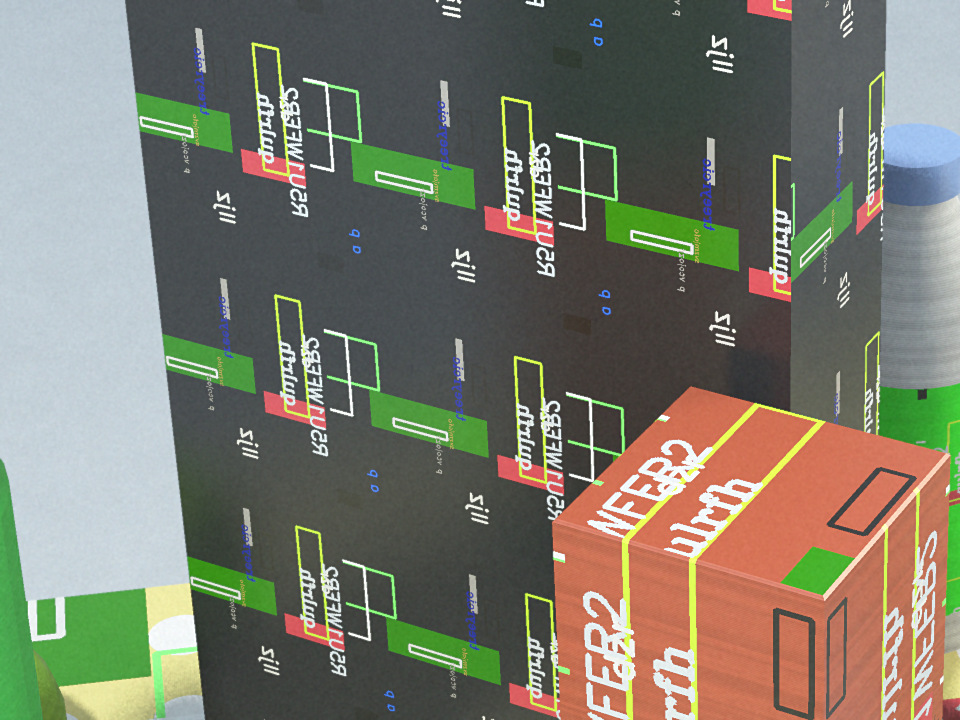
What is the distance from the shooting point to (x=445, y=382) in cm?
87.9

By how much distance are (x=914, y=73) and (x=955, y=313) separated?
91.97 inches

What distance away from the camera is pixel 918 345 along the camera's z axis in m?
0.99

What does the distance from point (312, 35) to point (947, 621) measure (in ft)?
1.07

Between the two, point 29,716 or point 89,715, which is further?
point 89,715

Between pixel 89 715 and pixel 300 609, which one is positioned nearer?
pixel 300 609

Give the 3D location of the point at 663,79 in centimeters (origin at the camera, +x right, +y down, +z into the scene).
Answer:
(4.5, -6.9, 79.5)

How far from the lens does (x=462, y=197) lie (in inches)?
33.30

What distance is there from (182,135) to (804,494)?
0.21 m

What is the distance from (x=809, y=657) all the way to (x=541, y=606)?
16.3cm

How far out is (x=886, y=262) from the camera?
994mm

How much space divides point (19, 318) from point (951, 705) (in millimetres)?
2001

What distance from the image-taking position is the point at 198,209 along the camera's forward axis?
0.90 m

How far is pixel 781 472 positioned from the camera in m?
0.78

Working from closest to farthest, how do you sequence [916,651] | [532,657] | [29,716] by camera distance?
[29,716]
[916,651]
[532,657]

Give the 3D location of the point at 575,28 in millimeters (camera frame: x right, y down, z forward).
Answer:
(24, -82, 802)

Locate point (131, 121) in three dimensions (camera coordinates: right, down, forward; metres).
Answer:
(-0.352, -0.241, 3.284)

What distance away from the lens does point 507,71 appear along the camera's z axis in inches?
32.24

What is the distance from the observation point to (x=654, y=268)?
824 mm

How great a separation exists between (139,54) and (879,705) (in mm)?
269

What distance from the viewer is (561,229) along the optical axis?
834 millimetres

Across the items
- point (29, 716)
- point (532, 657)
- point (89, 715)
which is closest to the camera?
point (29, 716)
